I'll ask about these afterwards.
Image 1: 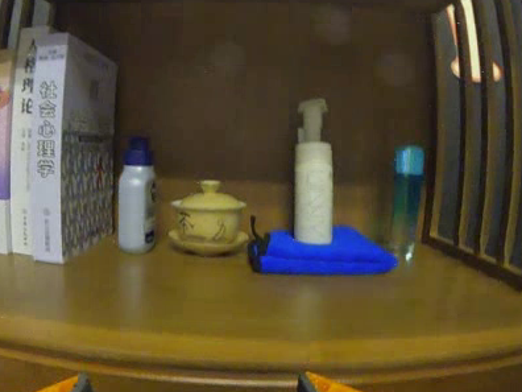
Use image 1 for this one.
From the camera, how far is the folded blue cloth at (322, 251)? 414 millimetres
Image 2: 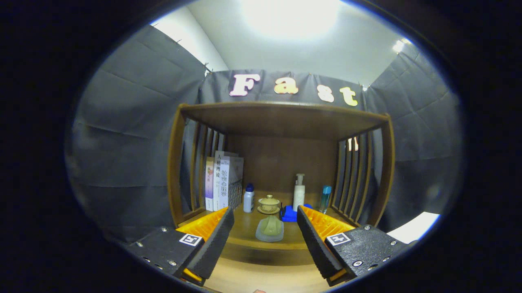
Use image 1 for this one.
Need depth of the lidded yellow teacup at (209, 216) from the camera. 439 millimetres
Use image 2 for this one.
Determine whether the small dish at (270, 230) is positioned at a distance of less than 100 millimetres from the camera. no
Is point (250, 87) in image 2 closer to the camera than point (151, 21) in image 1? no
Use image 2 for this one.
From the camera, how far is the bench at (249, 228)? 347 millimetres
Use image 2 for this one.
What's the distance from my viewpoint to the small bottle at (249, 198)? 464 millimetres
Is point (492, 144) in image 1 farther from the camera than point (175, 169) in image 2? yes
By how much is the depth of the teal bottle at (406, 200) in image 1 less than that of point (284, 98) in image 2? 699 millimetres
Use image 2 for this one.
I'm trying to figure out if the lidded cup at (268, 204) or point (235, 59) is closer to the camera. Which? the lidded cup at (268, 204)
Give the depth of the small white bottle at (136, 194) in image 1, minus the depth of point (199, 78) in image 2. -735 millimetres
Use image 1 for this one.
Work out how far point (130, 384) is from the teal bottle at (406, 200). 377 millimetres
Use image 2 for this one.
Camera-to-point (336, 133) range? 418 millimetres
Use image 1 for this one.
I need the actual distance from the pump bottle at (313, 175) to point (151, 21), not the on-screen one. 323 millimetres
